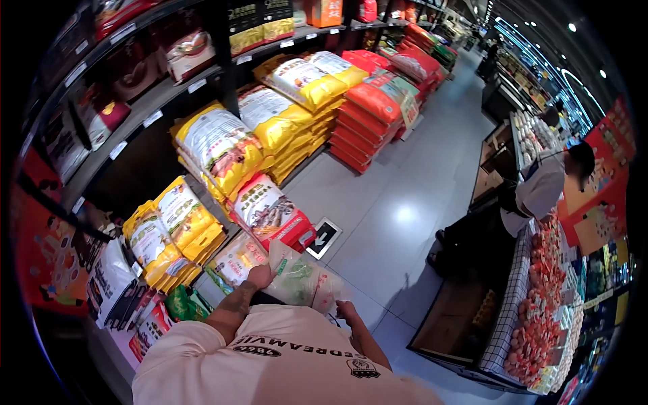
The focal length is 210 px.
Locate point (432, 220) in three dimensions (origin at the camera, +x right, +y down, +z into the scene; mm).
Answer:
(962, 127, 1709)

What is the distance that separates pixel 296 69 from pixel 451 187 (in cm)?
181.2

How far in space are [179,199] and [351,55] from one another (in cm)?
191.9

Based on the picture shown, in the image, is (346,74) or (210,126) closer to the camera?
(210,126)

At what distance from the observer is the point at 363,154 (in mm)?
1543

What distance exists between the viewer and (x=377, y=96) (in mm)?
1184

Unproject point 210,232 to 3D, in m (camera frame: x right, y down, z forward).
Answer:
(-0.669, 0.152, 1.059)

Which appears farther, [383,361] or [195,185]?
[195,185]

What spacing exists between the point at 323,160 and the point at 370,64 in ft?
3.556

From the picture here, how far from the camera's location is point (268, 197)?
109.7 centimetres

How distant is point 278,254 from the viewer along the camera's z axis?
2.464ft

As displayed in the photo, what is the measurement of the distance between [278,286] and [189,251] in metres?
0.692

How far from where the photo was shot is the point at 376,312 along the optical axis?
132.6cm

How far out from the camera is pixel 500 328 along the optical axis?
1.965 feet

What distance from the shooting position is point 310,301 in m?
0.754

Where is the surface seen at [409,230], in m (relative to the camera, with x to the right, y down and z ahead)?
(0.702, 0.205, 1.637)

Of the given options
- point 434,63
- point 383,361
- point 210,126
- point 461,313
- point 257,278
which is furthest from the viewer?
point 434,63

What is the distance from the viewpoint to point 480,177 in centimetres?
186.9

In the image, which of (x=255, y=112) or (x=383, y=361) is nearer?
(x=383, y=361)

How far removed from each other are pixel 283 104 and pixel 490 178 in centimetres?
213.1

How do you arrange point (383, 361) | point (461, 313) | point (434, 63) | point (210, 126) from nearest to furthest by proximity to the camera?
1. point (383, 361)
2. point (210, 126)
3. point (461, 313)
4. point (434, 63)

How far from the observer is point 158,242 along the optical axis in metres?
0.830

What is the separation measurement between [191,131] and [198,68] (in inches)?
14.42
